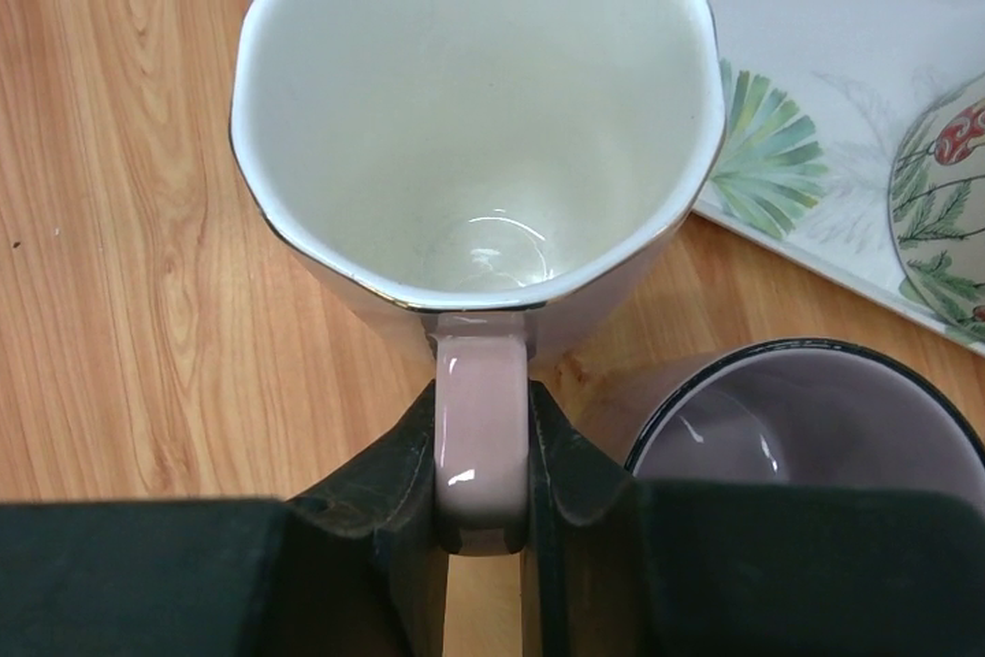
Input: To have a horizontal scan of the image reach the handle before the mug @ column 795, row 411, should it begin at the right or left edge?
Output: Left.
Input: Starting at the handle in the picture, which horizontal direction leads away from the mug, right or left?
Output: Left.
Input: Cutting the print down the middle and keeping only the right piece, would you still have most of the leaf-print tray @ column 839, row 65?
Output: Yes.
